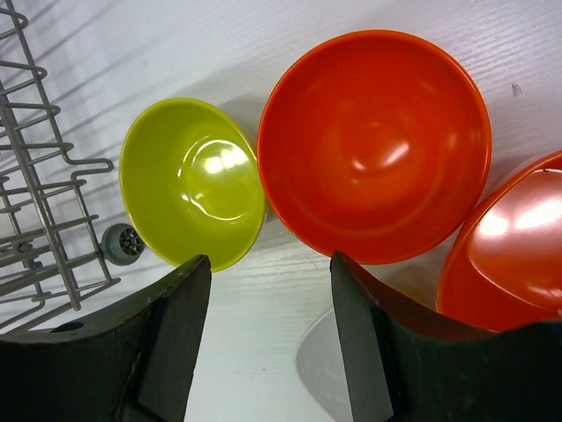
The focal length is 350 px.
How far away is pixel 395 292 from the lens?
0.319 ft

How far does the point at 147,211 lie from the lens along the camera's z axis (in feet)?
0.849

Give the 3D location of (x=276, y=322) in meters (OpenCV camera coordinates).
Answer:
(-0.005, 0.088, 0.280)

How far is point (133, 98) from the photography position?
281 mm

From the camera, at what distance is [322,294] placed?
10.15 inches

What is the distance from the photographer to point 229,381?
1.038 ft

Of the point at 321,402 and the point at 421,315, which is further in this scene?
the point at 321,402

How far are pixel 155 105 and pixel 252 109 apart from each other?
0.065m

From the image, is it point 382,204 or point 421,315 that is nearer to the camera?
point 421,315

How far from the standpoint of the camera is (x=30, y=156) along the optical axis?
1.046ft

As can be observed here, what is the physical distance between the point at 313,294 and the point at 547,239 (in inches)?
5.89

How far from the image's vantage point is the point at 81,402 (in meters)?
0.059

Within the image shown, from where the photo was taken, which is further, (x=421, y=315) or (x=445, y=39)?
(x=445, y=39)

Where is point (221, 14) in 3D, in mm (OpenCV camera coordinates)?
(-42, -136, 235)

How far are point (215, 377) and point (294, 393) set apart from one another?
0.079 meters

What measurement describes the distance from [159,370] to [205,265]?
5.3cm

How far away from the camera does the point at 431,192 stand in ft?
0.597

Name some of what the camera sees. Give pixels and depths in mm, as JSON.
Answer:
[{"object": "lime green bowl", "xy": [189, 180], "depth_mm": 269}]
